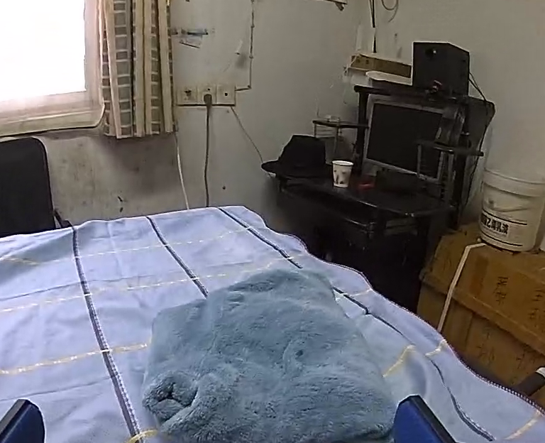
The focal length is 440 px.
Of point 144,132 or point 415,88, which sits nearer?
point 144,132

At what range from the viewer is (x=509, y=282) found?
124.5 centimetres

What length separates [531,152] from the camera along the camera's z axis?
1356mm

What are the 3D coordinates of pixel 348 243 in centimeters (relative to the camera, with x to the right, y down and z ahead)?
(27.7, 7.7, 157.2)

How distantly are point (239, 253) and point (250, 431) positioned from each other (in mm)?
462

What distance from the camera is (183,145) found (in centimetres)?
163.1

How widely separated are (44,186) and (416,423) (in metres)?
1.515

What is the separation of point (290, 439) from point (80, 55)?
1558 millimetres

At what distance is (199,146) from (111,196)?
388 mm

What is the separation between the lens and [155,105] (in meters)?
1.408

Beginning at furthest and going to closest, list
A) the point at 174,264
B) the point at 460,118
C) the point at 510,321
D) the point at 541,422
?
the point at 460,118, the point at 510,321, the point at 174,264, the point at 541,422

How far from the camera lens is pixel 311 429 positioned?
268 mm

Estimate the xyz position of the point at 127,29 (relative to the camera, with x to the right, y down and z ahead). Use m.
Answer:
(-0.452, -0.645, 1.283)

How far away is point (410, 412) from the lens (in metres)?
0.099

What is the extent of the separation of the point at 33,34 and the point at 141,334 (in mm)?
1355

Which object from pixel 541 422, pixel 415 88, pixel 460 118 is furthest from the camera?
pixel 415 88

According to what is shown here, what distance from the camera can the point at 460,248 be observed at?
1.416m

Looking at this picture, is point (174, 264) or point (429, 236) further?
point (429, 236)

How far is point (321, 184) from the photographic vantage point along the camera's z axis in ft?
4.945

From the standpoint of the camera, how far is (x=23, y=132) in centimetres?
131.4

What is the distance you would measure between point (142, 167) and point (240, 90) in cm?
50.6

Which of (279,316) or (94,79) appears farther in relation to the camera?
(94,79)

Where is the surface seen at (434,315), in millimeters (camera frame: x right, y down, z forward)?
(615, 334, 1534)
